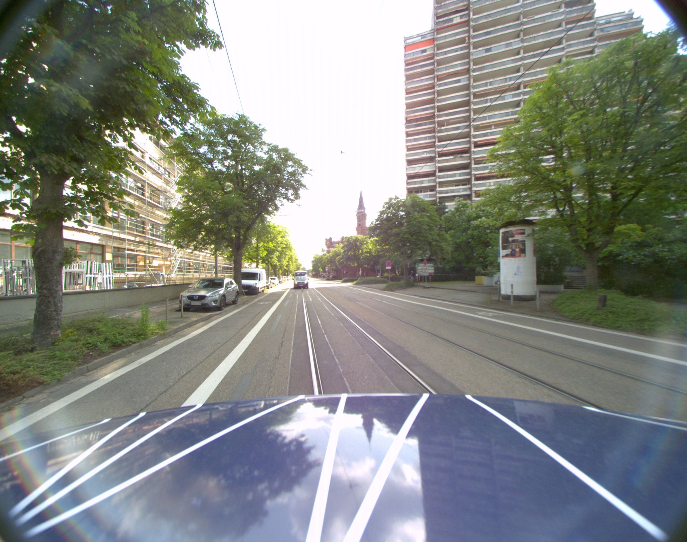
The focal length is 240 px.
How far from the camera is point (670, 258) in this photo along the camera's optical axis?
1038 cm

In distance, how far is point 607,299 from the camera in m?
8.35

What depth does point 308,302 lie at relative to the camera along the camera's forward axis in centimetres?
1492

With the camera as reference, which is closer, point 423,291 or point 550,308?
point 550,308

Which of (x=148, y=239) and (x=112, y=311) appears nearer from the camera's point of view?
(x=112, y=311)

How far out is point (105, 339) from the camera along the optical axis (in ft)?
17.9

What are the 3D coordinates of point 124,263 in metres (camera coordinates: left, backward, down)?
(20.68, -22.60, -0.93)

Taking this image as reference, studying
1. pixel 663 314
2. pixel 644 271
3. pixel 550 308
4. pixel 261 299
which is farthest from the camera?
pixel 261 299

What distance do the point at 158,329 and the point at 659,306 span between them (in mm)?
13956

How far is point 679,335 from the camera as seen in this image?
556 cm

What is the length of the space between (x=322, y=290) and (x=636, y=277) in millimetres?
21548

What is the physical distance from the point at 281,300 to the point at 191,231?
6703 millimetres

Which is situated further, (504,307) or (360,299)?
(360,299)

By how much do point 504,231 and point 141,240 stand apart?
3548 cm

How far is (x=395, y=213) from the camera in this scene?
25051 mm

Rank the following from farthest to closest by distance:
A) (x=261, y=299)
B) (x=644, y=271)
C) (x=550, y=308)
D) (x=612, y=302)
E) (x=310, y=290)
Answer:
1. (x=310, y=290)
2. (x=261, y=299)
3. (x=644, y=271)
4. (x=550, y=308)
5. (x=612, y=302)

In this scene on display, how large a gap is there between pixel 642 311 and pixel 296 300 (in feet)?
49.0

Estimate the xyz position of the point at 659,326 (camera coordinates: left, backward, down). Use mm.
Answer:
(-7755, -5952, 1309)

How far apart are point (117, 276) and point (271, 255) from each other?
16.8m

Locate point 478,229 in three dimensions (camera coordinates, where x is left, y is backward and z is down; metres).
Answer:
(-16.16, -29.20, -5.42)

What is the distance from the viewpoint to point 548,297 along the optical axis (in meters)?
12.6

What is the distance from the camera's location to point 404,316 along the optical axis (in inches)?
356

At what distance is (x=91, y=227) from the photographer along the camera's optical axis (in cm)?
540
